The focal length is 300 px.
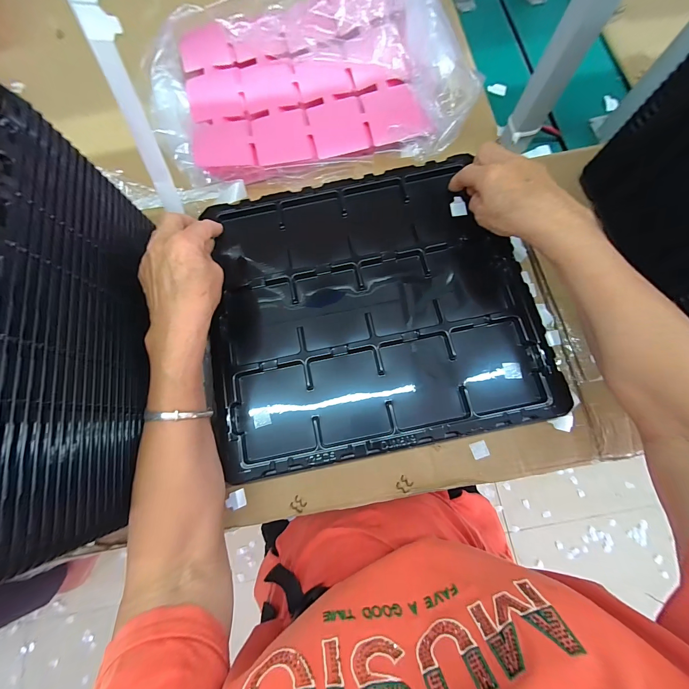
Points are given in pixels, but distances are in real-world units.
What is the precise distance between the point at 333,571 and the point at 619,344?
0.346m

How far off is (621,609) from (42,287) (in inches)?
17.88

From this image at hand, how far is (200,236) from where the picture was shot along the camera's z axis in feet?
0.950

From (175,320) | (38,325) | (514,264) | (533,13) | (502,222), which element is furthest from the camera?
(533,13)

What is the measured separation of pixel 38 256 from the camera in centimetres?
21.5

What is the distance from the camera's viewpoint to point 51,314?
218 mm

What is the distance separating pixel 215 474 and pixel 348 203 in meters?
0.344

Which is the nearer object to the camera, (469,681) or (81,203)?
(469,681)

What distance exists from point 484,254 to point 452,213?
6.8cm

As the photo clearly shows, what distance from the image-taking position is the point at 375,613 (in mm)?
212

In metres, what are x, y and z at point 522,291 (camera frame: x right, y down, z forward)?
(0.204, -0.060, 0.344)

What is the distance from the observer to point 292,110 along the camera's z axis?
0.442 m

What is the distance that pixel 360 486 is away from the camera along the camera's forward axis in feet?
1.119

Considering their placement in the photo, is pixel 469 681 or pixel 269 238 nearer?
pixel 469 681

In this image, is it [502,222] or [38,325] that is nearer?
[38,325]

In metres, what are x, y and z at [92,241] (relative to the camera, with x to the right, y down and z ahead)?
(-0.225, -0.092, 0.267)

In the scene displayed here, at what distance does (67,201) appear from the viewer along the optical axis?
249 millimetres

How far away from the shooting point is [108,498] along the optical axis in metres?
0.237

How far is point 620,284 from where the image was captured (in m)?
0.250

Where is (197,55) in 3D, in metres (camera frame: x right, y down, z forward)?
(-0.230, -0.451, 0.466)

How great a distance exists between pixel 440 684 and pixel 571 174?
56.1 centimetres

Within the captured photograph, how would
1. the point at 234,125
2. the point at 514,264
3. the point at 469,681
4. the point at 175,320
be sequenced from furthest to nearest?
the point at 234,125
the point at 514,264
the point at 175,320
the point at 469,681

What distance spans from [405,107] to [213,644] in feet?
1.988
